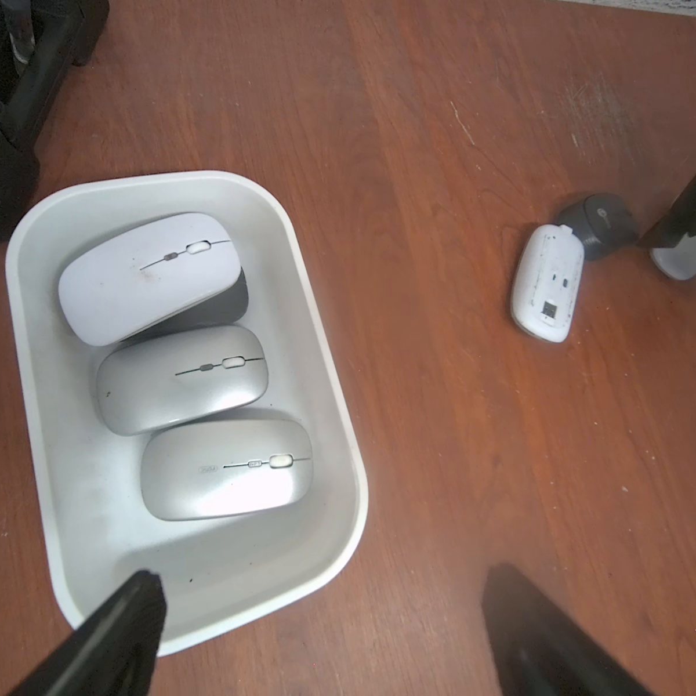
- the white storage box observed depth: 25.4cm.
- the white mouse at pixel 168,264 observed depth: 24.5cm.
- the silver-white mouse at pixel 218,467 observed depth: 24.7cm.
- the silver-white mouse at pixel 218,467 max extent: 10.9cm.
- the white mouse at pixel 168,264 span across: 5.8cm.
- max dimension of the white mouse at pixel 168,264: 10.9cm.
